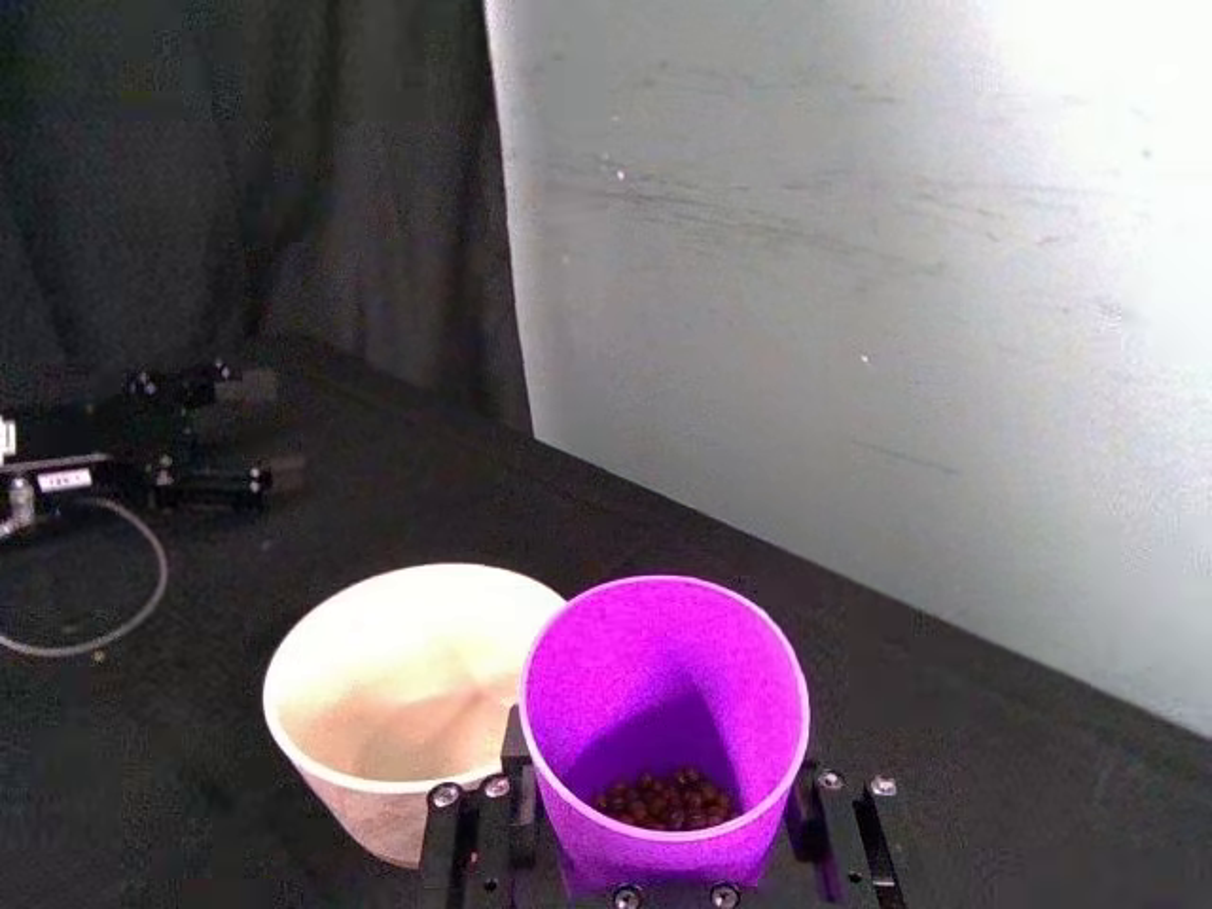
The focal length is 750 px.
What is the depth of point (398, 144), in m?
0.873
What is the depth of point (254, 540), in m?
0.515
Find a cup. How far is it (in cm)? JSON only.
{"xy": [389, 692], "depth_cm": 36.5}
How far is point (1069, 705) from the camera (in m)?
0.392
